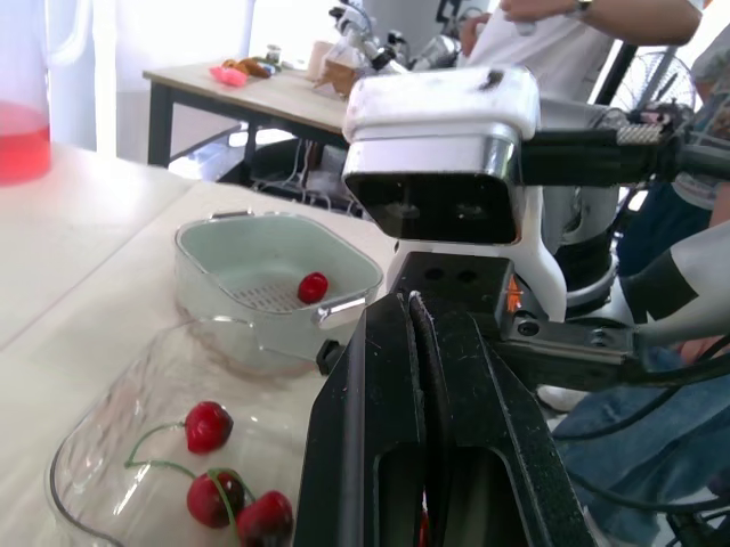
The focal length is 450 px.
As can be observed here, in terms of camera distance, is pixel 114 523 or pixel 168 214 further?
pixel 168 214

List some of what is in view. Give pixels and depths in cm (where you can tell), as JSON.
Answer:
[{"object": "pale green colander", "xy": [280, 267], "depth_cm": 46.5}, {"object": "clear bowl", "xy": [104, 457]}]

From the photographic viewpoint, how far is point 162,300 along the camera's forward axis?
0.409m

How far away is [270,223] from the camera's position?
0.440 meters

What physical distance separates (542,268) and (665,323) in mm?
185

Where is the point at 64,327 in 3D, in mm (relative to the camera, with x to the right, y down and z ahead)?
(-243, 41, 355)

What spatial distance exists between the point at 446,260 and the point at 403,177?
40 mm

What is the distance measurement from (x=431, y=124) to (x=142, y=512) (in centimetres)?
25.7

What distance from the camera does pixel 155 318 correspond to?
386 millimetres

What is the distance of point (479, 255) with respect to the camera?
134 mm

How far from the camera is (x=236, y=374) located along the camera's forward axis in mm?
336

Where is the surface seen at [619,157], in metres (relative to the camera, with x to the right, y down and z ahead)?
(0.055, -0.026, 0.098)

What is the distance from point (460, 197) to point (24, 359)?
13.76 inches

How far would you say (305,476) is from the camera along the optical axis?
0.193ft

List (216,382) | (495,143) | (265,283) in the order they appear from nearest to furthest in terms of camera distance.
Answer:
(495,143) → (216,382) → (265,283)

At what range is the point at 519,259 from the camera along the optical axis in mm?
133

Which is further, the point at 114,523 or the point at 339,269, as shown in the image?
the point at 339,269

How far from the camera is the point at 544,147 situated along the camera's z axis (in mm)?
101
